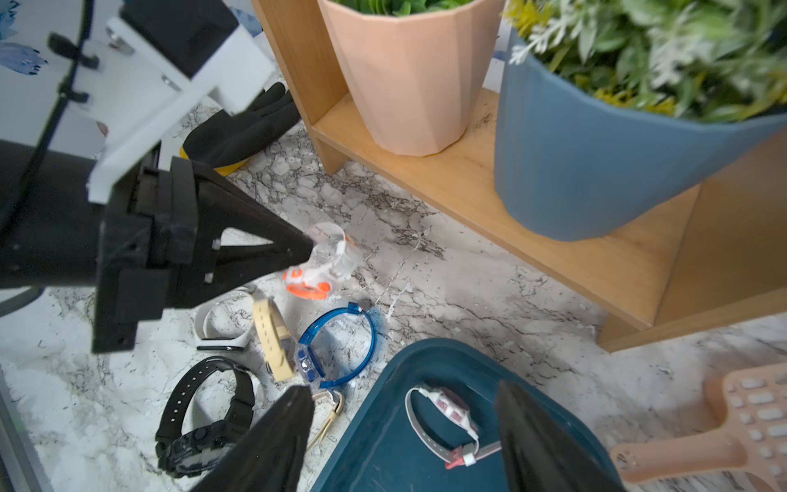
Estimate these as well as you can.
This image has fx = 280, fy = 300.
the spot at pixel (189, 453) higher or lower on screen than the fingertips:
Lower
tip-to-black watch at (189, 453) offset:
0.15 metres left, 0.13 metres down and 0.05 metres forward
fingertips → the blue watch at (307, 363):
0.17 metres
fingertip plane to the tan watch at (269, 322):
0.11 metres
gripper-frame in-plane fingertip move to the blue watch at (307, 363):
0.08 metres left and 0.10 metres down
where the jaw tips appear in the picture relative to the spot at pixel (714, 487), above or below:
Above
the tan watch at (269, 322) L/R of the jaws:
Left
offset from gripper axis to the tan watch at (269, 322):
0.10 metres left and 0.06 metres down
